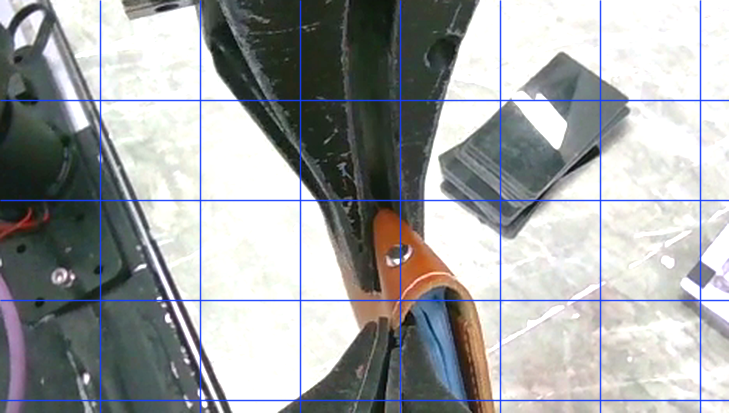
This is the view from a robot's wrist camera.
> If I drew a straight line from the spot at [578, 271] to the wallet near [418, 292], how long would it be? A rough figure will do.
About 261 mm
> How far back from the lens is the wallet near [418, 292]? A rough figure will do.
About 139 mm
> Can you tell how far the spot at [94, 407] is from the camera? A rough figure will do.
About 393 mm
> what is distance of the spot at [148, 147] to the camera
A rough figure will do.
About 465 mm
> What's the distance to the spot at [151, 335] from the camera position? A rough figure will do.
About 408 mm
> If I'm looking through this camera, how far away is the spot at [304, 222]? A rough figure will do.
About 421 mm
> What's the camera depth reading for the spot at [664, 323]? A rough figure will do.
About 354 mm
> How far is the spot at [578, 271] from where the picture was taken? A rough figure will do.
About 375 mm
